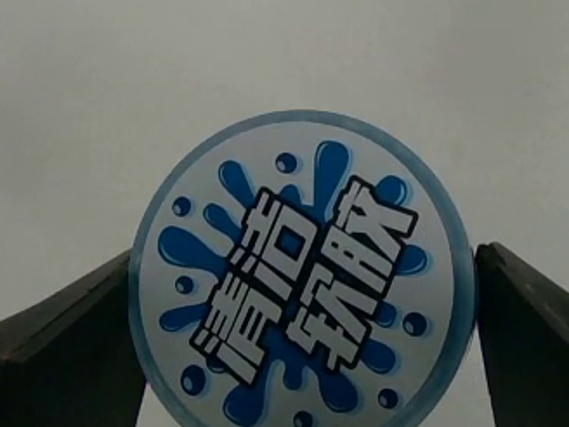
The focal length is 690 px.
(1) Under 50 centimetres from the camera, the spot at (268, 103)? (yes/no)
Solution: yes
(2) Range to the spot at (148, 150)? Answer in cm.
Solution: I'd say 31.9 centimetres.
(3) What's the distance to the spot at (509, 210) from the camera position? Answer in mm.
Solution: I'd say 246 millimetres.
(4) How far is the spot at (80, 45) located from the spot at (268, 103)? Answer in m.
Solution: approx 0.114 metres
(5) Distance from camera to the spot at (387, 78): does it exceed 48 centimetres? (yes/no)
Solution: no
